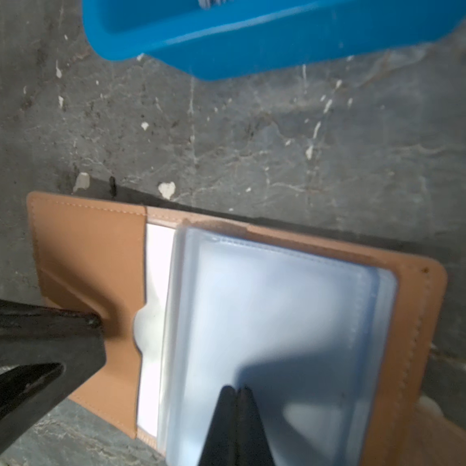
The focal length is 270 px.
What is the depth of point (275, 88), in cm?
9.1
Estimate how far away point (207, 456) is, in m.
0.07
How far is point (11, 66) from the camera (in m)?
0.15
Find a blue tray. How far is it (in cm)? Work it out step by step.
Position in the image: (352, 26)
Endpoints: (88, 39), (434, 39)
Span in the image = 434 − 88 = 346 px
True span ≈ 8.9 cm
Depth = focal length × true span ÷ span in the image = 270 × 8.9 ÷ 346 = 6.9 cm
